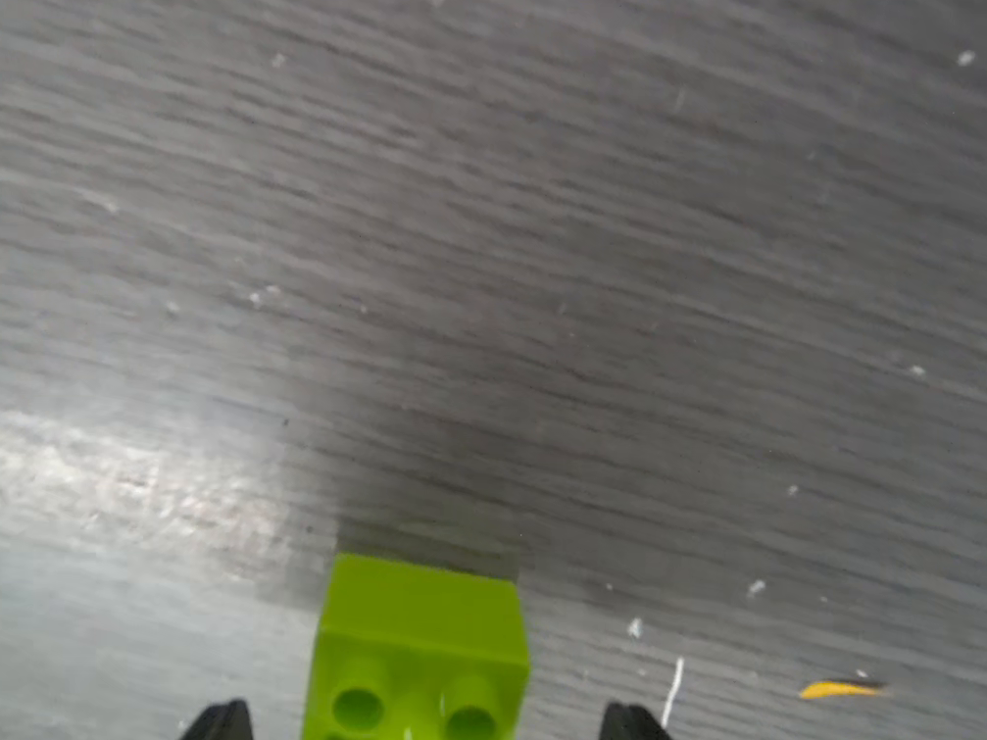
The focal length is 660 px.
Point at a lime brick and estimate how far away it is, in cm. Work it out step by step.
Position in the image: (423, 660)
Endpoints: (310, 686), (515, 722)
Span in the image = √((515 − 310)² + (722 − 686)²) = 208 px
True span ≈ 2.9 cm
Depth = focal length × true span ÷ span in the image = 660 × 2.9 ÷ 208 = 9.2 cm
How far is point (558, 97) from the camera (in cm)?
9.3
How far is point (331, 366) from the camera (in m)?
0.10
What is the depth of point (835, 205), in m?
0.10
